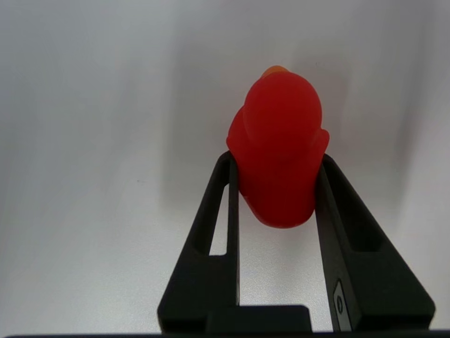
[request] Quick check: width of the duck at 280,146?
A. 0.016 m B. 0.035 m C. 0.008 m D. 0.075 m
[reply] B. 0.035 m
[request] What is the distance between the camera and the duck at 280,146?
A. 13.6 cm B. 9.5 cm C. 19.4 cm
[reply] B. 9.5 cm
